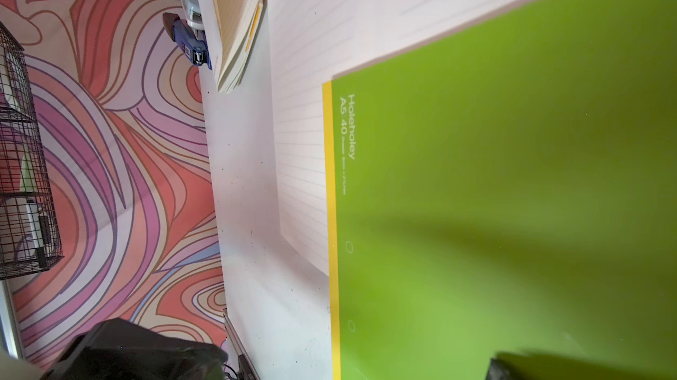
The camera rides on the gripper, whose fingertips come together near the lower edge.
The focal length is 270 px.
- fingertip-to-green cover at pixel <529, 231> lateral offset: 2.0 inches right.
- TCP to the green cover at pixel <529, 231> along tool axis: 0.4 inches.
